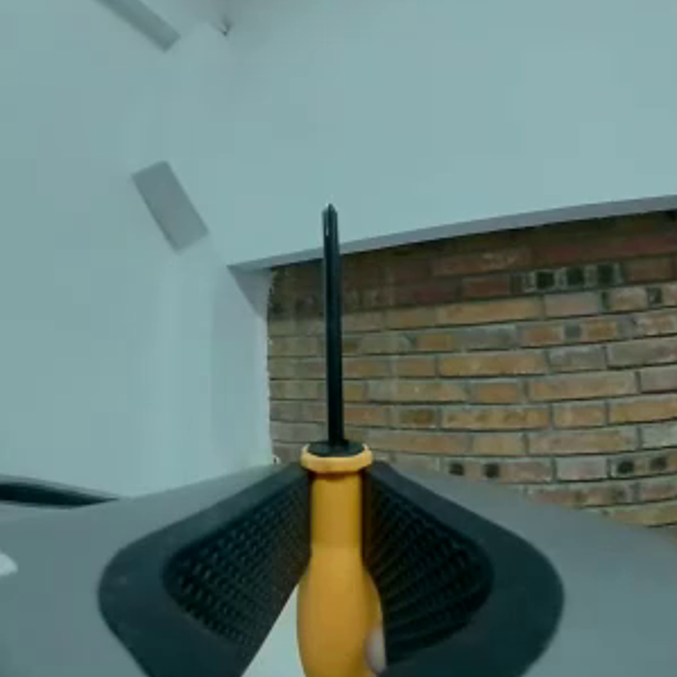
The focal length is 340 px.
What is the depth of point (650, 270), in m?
0.583
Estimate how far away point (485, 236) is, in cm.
74.8
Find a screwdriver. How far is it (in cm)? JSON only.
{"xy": [336, 598], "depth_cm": 9.0}
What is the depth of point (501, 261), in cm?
72.6
